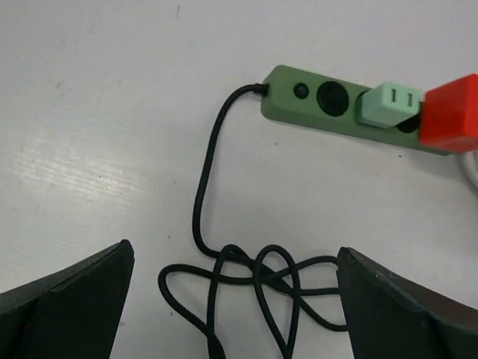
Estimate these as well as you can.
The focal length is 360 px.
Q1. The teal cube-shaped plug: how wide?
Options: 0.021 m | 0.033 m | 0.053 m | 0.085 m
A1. 0.053 m

